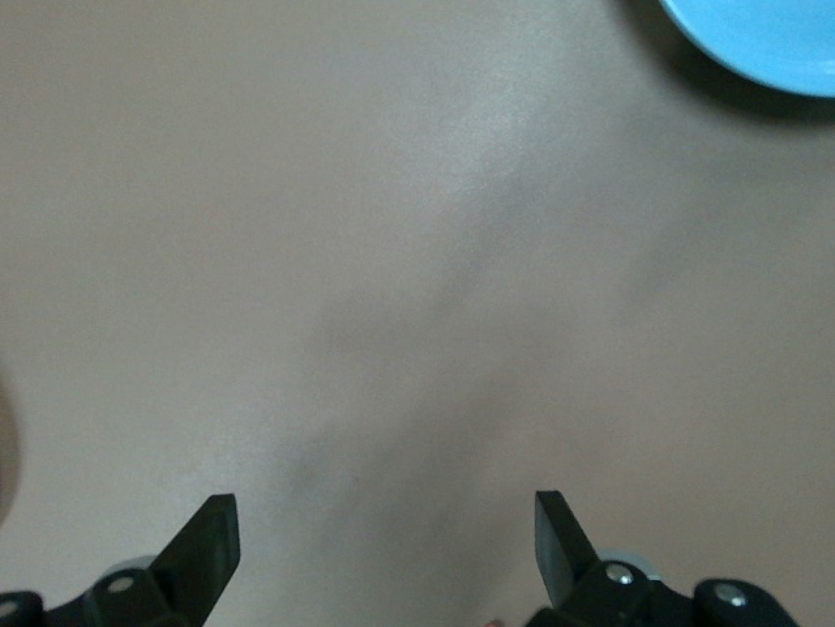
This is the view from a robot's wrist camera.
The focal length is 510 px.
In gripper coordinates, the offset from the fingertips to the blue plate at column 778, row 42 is 17.9 cm right, 17.8 cm up and 9.0 cm forward.
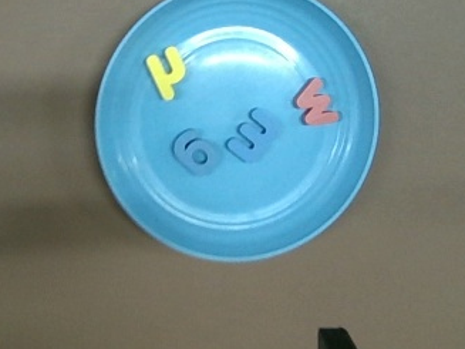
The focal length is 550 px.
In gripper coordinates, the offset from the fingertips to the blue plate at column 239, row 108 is 4.6 cm right, 5.1 cm up and 24.5 cm forward.
